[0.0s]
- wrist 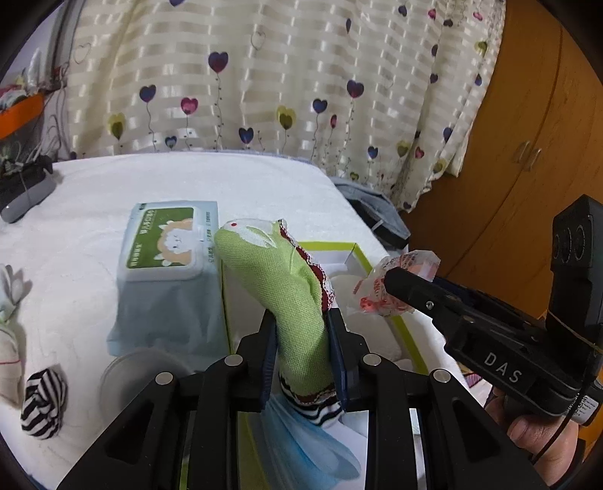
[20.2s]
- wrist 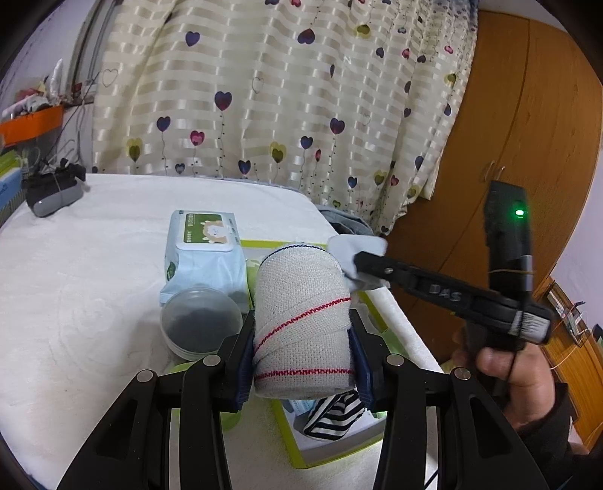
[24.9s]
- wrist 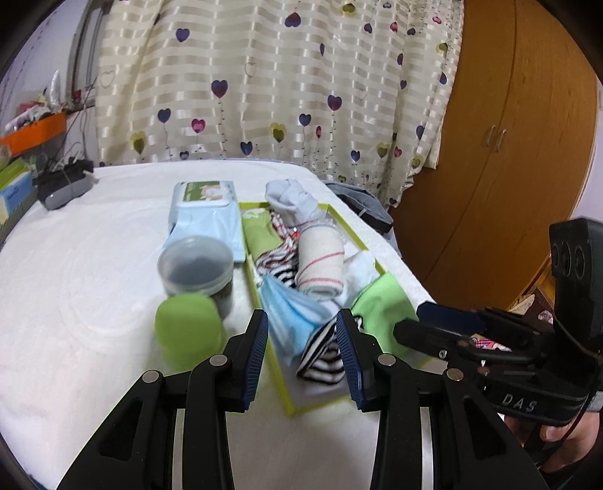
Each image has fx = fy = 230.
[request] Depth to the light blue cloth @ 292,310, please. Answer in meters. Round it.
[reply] 0.20
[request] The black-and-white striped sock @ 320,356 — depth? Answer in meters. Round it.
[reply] 0.17
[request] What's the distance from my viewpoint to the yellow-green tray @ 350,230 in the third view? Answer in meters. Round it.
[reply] 0.33
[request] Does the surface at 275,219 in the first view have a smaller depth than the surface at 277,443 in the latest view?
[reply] no
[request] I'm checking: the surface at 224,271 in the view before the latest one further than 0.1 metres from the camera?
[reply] yes
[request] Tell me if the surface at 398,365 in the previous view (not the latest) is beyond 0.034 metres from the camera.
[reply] yes
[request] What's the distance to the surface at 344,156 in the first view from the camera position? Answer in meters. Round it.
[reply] 0.78
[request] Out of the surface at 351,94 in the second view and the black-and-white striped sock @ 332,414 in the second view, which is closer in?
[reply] black-and-white striped sock @ 332,414 in the second view
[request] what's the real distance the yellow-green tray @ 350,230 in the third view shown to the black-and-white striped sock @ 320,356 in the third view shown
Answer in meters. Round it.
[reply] 0.20
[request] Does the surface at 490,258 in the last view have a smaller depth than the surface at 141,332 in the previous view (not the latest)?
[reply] no
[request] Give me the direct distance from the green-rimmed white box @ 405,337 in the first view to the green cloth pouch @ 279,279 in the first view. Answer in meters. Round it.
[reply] 0.15
